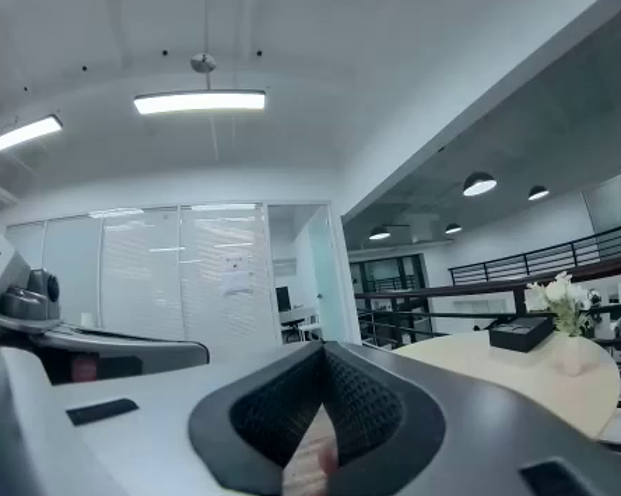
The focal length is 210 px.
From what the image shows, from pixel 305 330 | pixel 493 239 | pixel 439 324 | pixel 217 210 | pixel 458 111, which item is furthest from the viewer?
pixel 439 324

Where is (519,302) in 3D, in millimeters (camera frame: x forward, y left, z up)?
(895, -1226, -337)

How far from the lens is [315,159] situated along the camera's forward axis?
2.96 metres

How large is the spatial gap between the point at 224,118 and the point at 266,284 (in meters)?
2.22

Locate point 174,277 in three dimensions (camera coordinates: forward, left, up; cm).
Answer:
(227.5, 160.8, -35.0)

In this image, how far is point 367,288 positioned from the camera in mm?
5925

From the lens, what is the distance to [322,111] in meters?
2.58

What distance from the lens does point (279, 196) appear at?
274.8cm

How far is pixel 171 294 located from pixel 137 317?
1.783 feet

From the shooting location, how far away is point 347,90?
2.25 meters

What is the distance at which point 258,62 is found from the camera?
1.80 metres

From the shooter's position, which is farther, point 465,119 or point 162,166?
point 162,166

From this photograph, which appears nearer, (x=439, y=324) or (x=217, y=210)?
(x=217, y=210)

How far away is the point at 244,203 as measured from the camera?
2611 mm

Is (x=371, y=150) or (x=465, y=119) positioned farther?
(x=371, y=150)

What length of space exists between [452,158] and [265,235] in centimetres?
387.5

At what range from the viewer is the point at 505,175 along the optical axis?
158.07 inches

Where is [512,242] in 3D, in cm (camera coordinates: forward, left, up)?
(422.1, -536.9, 11.5)

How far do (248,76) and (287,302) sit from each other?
3724mm

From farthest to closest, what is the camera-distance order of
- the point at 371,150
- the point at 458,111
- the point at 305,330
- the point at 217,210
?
the point at 305,330
the point at 217,210
the point at 371,150
the point at 458,111

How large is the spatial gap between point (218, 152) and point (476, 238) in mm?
6790

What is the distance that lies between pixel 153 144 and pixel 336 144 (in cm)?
268.0

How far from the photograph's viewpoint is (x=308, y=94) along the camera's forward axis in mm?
2289
